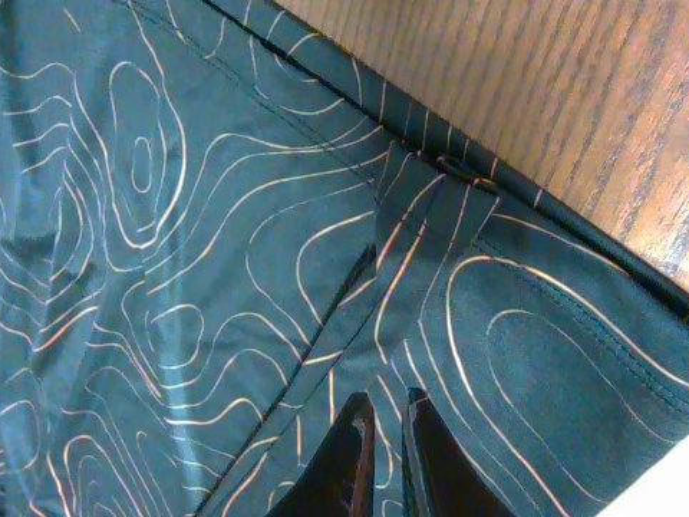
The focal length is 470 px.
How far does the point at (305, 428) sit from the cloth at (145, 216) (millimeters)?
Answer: 128 millimeters
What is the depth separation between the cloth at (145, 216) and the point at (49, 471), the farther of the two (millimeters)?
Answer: 139 millimeters
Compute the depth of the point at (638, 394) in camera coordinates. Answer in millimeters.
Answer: 125 millimeters
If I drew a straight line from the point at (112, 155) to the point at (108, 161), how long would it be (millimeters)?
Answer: 5 millimeters
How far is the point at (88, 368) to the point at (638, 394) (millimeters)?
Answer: 303 millimeters
